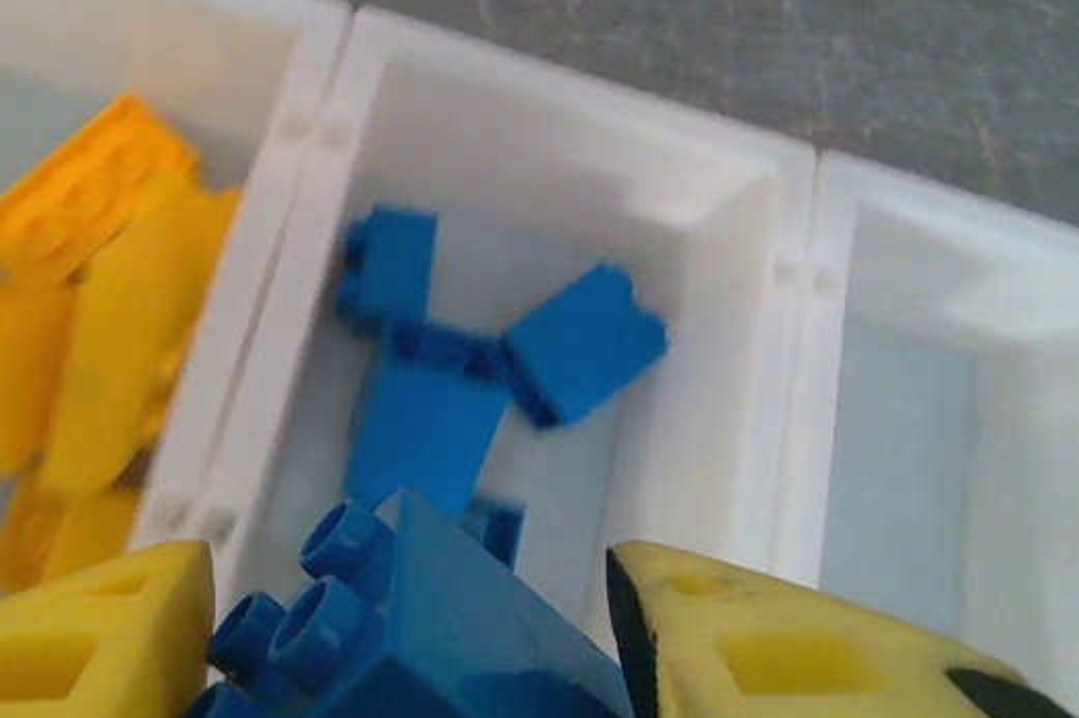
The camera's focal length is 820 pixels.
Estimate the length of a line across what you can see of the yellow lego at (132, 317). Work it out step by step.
Actual size ~ 9.1 cm
Opposite edges: (70, 498), (183, 171)
Size in pixels = sqrt((183 - 70)**2 + (498 - 171)**2) = 346 px
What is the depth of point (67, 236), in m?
0.235
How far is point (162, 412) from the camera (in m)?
0.192
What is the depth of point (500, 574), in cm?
9.9
